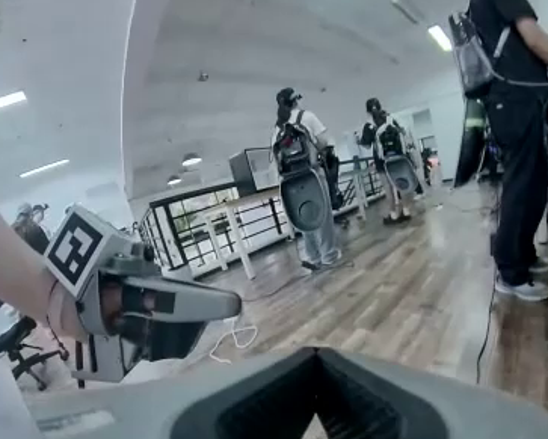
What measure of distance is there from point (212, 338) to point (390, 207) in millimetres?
2605

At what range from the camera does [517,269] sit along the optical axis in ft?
2.178

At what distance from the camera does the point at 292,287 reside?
5.713 feet

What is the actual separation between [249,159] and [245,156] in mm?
59

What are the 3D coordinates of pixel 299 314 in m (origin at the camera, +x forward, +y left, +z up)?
(1.316, -0.144, -0.583)

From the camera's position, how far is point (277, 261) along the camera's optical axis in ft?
8.363

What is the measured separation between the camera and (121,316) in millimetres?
194

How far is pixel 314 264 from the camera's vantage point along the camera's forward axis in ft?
6.785

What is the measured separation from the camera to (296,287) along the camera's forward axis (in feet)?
5.638

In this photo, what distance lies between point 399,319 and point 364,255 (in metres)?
1.022

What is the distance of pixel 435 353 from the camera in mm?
649

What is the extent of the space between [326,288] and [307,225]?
614 millimetres

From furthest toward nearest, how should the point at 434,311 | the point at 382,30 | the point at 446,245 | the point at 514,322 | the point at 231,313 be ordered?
the point at 382,30
the point at 446,245
the point at 434,311
the point at 514,322
the point at 231,313

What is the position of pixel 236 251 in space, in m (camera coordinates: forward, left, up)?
(3.125, 0.522, -0.430)

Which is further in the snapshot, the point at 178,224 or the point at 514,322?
the point at 178,224

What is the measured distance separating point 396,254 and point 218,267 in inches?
83.15

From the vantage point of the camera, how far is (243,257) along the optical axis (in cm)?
225.0

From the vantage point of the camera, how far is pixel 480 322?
67.0 cm

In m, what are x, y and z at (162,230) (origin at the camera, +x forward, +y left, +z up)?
(2.676, 1.342, -0.116)

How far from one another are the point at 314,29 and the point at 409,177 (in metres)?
3.189

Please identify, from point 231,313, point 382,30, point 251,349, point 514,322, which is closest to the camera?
point 231,313

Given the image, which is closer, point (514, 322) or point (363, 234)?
point (514, 322)

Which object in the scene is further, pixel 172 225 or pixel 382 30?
pixel 382 30
